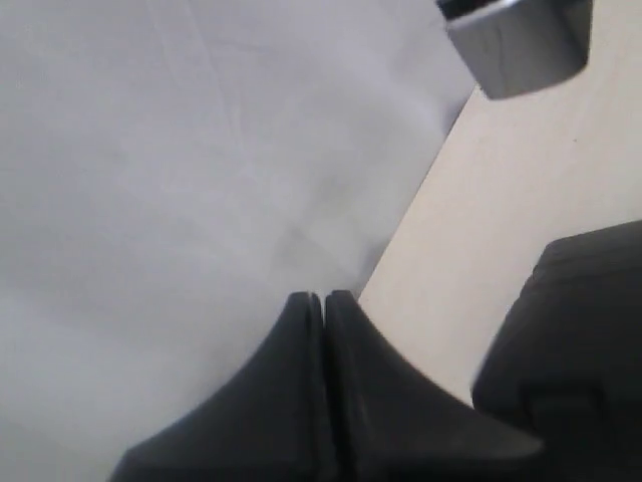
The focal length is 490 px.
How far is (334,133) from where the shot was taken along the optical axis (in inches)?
20.20

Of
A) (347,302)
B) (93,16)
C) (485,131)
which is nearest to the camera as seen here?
(347,302)

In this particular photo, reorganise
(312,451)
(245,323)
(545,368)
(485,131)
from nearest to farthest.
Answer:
(312,451) < (545,368) < (245,323) < (485,131)

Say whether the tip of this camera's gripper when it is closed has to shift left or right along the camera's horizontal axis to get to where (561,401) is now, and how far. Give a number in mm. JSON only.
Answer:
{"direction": "right", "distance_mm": 142}

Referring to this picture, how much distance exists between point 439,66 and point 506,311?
1.037 feet

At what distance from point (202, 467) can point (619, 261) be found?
0.349 metres

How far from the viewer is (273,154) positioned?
47.4 centimetres

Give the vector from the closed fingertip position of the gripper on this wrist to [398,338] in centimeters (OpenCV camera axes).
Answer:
(7.5, 8.4, 35.8)

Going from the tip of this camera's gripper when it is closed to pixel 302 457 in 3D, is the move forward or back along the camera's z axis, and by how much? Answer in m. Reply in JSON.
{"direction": "back", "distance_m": 0.066}

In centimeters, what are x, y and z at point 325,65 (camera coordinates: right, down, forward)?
(0.7, -15.4, 49.9)

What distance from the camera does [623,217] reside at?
1.291 feet

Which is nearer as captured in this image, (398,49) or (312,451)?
(312,451)

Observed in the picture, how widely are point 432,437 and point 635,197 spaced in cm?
41.7

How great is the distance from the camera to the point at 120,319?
40.6 centimetres

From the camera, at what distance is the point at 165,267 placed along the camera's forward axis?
16.68 inches

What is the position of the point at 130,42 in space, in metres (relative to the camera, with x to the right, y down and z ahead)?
(-0.148, -0.138, 0.392)

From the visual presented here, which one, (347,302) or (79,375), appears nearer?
(347,302)

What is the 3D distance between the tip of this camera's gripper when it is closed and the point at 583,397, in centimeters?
24.0

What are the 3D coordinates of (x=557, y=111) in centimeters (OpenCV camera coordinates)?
(24.2, -10.8, 50.6)

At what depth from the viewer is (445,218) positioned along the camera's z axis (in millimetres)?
523

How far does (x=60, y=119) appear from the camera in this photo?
0.368 metres

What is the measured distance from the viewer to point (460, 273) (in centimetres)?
46.8

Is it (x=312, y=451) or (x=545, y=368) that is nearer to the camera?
(x=312, y=451)

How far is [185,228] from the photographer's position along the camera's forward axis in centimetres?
43.1

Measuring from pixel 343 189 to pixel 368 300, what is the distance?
4.87 inches

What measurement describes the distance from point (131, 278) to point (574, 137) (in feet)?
1.380

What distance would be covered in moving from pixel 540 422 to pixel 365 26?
1.322 feet
